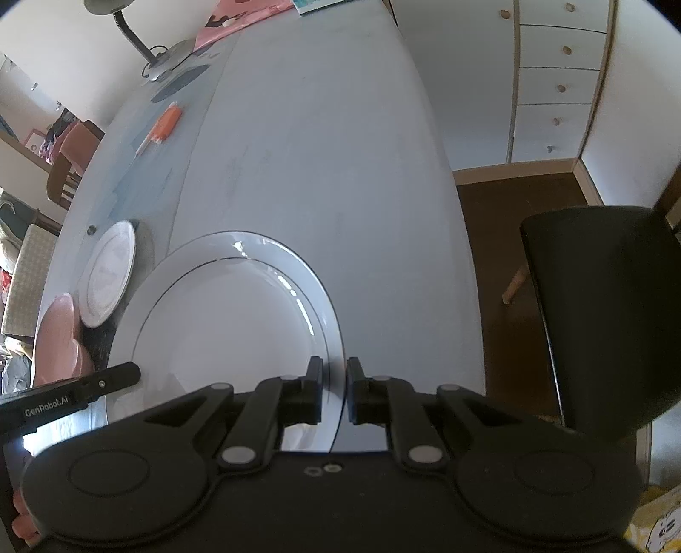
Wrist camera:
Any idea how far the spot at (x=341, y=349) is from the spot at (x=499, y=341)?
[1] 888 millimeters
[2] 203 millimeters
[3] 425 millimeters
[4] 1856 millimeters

[1]

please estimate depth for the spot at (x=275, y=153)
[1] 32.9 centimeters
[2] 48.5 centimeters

[1]

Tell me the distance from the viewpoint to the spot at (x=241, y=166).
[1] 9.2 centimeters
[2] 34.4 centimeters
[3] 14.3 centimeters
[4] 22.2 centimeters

[2]

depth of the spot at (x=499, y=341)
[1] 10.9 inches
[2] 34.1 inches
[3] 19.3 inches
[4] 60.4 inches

[2]

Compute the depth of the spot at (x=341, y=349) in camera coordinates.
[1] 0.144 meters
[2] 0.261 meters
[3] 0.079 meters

[1]

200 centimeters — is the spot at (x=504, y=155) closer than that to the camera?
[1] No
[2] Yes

[2]

